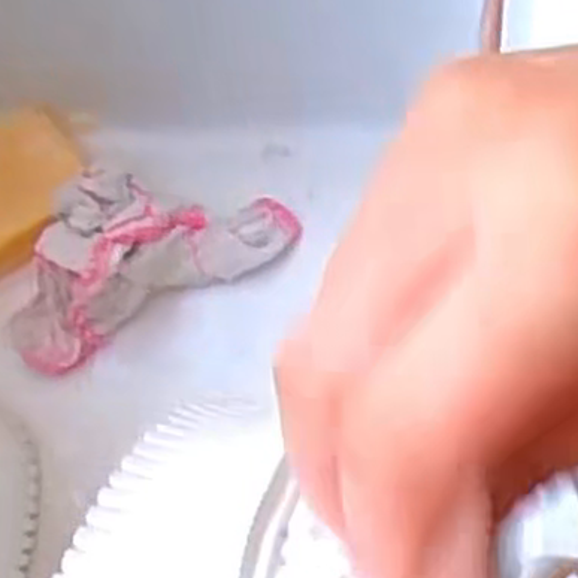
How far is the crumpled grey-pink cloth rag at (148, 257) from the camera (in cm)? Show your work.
Edges: (17, 355), (288, 207)
Actual span ≈ 12.9 cm
Apparent span = sqrt((288 - 17)^2 + (355 - 207)^2) = 309 px
Focal length ≈ 1100 px
Depth = focal length * actual span / apparent span = 1100 * 12.9 / 309 = 45.9 cm
